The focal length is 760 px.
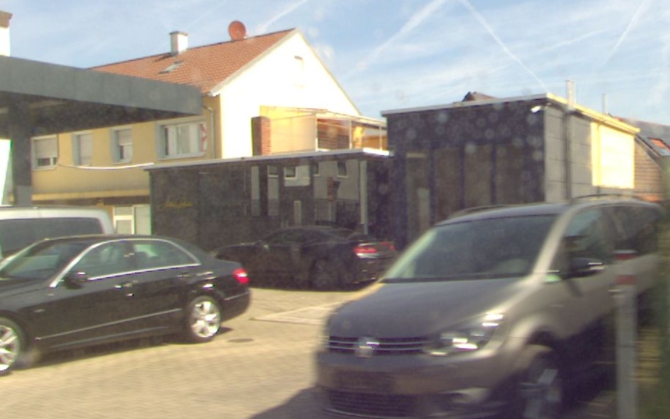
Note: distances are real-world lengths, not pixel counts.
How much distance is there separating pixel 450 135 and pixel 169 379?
12.5m

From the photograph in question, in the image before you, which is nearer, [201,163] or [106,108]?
[106,108]

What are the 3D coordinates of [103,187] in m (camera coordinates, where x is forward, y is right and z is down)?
(31.14, -8.97, -0.81)

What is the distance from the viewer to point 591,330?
13.8ft

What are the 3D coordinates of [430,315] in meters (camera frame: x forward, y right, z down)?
(5.35, 0.69, 0.72)

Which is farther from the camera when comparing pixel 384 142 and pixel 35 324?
pixel 384 142

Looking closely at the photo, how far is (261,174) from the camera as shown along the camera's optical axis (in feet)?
70.1

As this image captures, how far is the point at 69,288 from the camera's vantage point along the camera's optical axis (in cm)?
986

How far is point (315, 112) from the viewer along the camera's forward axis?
3268 cm

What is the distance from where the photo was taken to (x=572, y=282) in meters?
4.29

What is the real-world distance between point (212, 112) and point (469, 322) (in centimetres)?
2305

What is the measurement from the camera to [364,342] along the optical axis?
208 inches

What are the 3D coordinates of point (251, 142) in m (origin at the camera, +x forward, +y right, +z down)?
(25.82, -2.68, -2.09)

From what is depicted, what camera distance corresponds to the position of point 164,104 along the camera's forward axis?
18488 mm

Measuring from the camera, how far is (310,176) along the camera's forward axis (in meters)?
24.6

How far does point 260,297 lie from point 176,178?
8664 millimetres

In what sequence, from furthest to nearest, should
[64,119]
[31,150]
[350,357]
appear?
[31,150], [64,119], [350,357]

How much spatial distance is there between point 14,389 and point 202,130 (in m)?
20.5

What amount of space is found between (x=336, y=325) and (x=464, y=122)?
14.3m

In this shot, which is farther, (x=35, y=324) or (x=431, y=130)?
(x=431, y=130)

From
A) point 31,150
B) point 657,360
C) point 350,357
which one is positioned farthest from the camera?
point 31,150

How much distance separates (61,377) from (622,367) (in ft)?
21.1

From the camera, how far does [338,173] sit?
2389 cm
